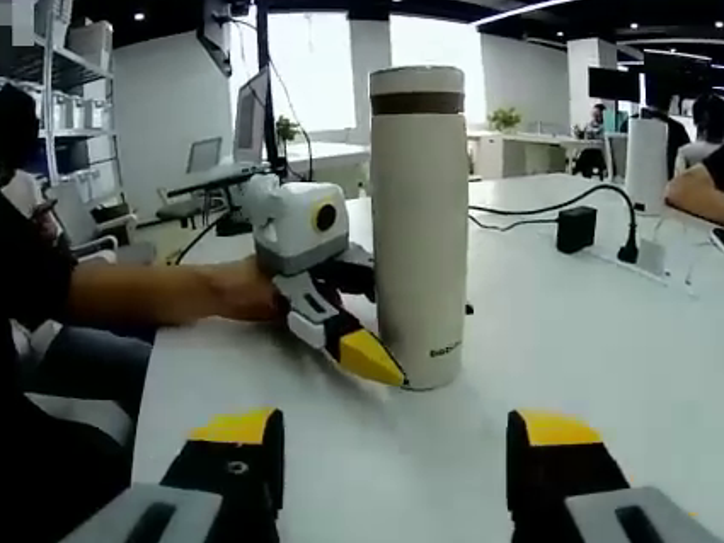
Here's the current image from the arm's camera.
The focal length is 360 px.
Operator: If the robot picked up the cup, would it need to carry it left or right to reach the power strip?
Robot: right
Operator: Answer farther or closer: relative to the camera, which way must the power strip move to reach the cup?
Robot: closer
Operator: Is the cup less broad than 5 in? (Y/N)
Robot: Y
